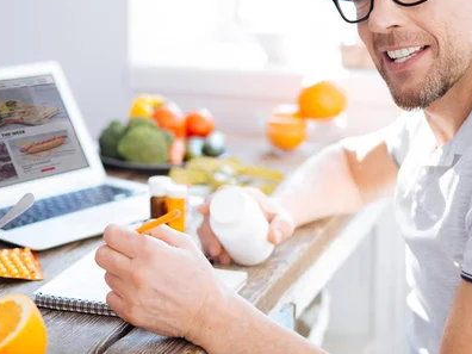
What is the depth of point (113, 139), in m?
1.829
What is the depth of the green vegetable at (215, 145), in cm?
188.1
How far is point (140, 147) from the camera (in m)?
1.774
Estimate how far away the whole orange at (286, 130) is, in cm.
195.0
